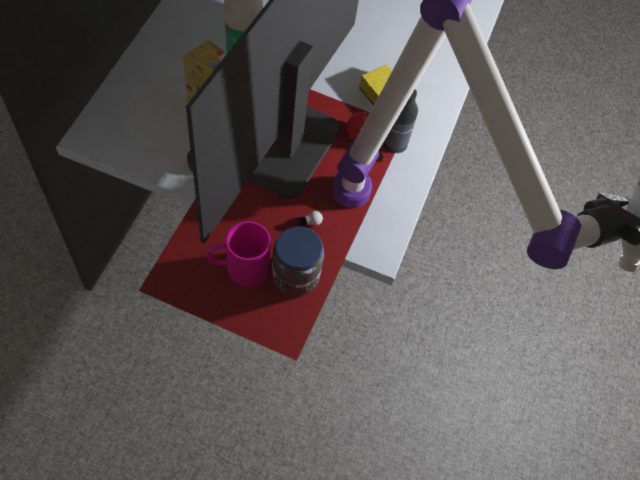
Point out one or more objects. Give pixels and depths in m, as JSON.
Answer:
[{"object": "jar", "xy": [297, 261], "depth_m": 1.308}, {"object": "bulb", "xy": [310, 219], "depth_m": 1.454}]

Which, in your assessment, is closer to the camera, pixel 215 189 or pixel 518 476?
pixel 215 189

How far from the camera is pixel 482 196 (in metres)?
2.392

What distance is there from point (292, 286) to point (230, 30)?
53.3 centimetres

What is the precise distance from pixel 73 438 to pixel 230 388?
411mm

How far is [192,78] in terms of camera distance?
1.464m

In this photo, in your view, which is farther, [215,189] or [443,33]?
[215,189]

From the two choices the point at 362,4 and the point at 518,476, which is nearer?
the point at 362,4

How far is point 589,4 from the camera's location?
9.337 ft

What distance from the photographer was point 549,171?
2461 mm

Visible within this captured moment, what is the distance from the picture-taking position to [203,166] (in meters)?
1.168

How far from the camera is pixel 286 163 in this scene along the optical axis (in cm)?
152.6

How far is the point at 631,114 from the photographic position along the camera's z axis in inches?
102.57

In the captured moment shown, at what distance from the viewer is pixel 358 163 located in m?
1.386

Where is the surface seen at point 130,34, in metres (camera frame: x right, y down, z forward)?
(-0.438, -0.474, 1.770)

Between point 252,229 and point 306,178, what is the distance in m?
0.205

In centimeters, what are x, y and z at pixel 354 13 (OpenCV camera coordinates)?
(7.2, -47.0, 159.1)

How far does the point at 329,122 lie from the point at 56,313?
99.8cm
